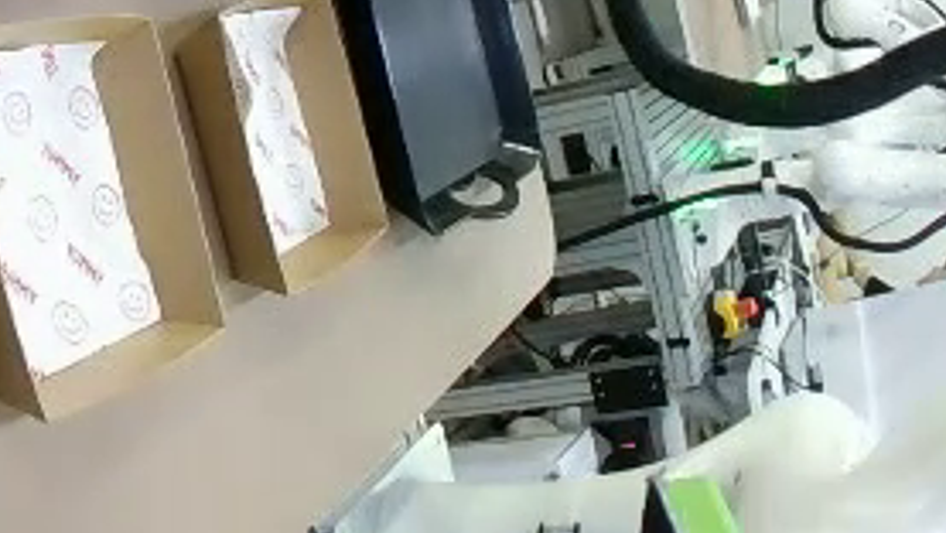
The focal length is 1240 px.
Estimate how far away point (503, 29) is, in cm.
99.1
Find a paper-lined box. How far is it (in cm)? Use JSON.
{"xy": [251, 100], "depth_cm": 64.5}
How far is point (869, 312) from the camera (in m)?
2.446
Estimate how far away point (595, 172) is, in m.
2.378
